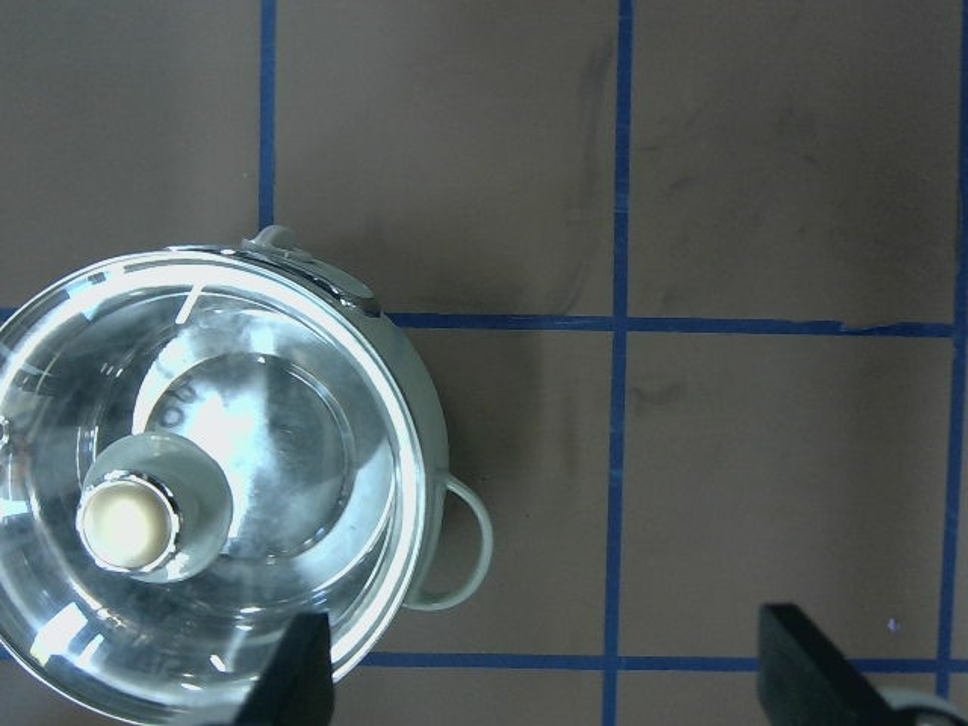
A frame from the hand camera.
[request] how far is the lid at <214, 465> in front of gripper along the direction its pointing
a. 105 mm
b. 269 mm
c. 66 mm
d. 168 mm
[reply] d. 168 mm
[request] How much do the fingers need to go left or right to get in line with the lid at <214, 465>?
a. left 141 mm
b. right 141 mm
[reply] a. left 141 mm
